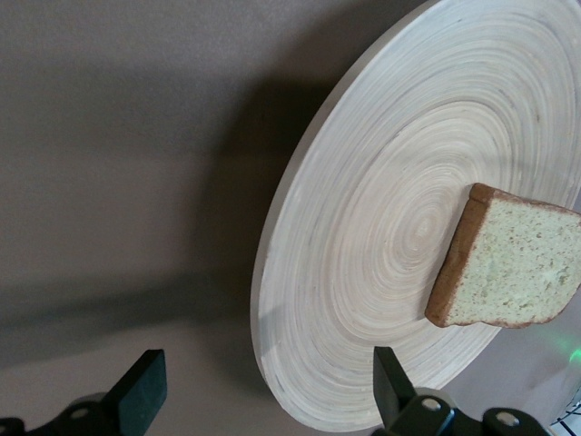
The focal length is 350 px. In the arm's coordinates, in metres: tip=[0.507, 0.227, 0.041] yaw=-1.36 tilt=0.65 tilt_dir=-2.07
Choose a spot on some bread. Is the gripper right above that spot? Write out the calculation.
Bread: at (511, 270)
Going straight down, the gripper lands at: (265, 346)
Error right in the image ≈ 0.219 m
Error up in the image ≈ -0.040 m (measured in the arm's xy plane; from this camera angle, the point appears above the landing spot)
Image right, in the arm's axes = (cos(yaw), sin(yaw)) = (cos(-1.36), sin(-1.36)) = (0.209, -0.978)
Image up, in the arm's axes = (-sin(yaw), cos(yaw)) = (0.978, 0.209)
Move = error right × image right + error up × image up = 0.219 × (0.209, -0.978) + (-0.040) × (0.978, 0.209) = (0.007, -0.223) m
New position = tip + move = (0.507, 0.227) + (0.007, -0.223) = (0.514, 0.004) m
Distance to move = √(0.007² + (-0.223)²) = 0.223 m
Lined up (within 0.02 m)? 0.223 ≥ 0.02, so no
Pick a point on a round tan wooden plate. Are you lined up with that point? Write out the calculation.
Round tan wooden plate: at (463, 97)
Going straight down, the gripper lands at: (265, 346)
Error right in the image ≈ 0.152 m
Error up in the image ≈ 0.096 m
Image right, in the arm's axes = (cos(yaw), sin(yaw)) = (cos(-1.36), sin(-1.36)) = (0.209, -0.978)
Image up, in the arm's axes = (-sin(yaw), cos(yaw)) = (0.978, 0.209)
Move = error right × image right + error up × image up = 0.152 × (0.209, -0.978) + 0.096 × (0.978, 0.209) = (0.126, -0.129) m
New position = tip + move = (0.507, 0.227) + (0.126, -0.129) = (0.633, 0.098) m
Distance to move = √(0.126² + (-0.129)²) = 0.180 m
Lined up (within 0.02 m)? 0.180 ≥ 0.02, so no
